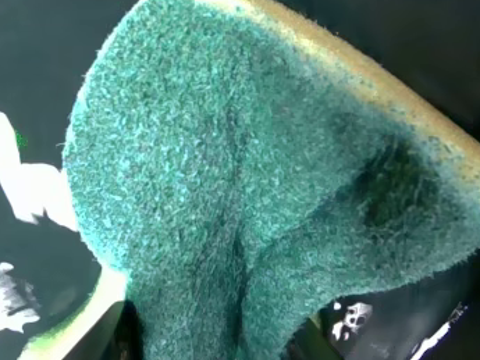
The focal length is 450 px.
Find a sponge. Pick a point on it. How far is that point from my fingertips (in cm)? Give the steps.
Where the fingertips would meet: at (201, 322), depth ≈ 9.5 cm
Sponge: at (281, 189), depth ≈ 7.0 cm
Ahead = object depth − fingertip depth = 7.0 − 9.5 = -2.5 cm
Right of the fingertips ≈ 1.3 cm
Down from the fingertips ≈ -3.0 cm
Straight-line distance = √(ahead² + right² + down²) = √((-2.5)² + 1.3² + (-3.0)²) = 4.1 cm
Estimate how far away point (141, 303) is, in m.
0.08
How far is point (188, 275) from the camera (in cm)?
7.6
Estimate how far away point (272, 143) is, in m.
0.07
